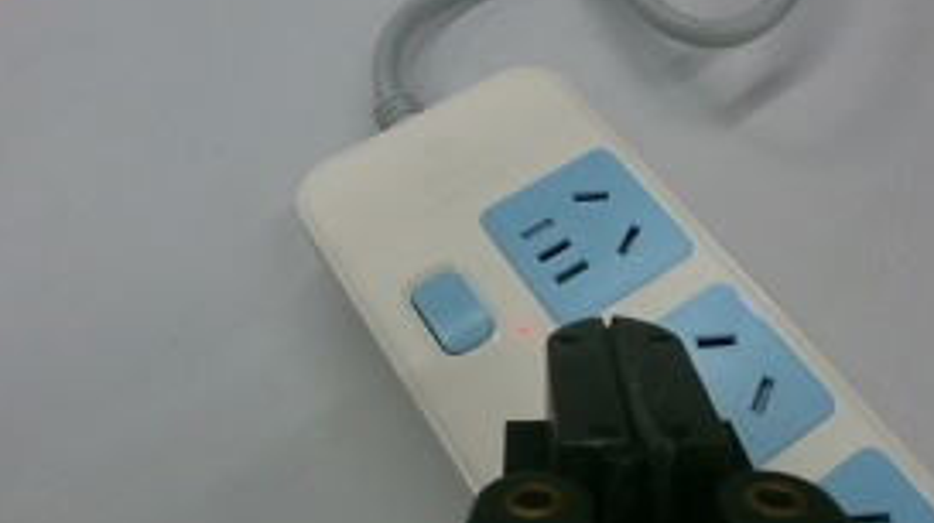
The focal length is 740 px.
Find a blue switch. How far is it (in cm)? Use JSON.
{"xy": [449, 305], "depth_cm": 15.1}
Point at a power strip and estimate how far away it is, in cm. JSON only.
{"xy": [501, 227], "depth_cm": 15.9}
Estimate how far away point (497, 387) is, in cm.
14.3
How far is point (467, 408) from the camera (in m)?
0.142
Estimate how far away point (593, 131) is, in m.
0.171
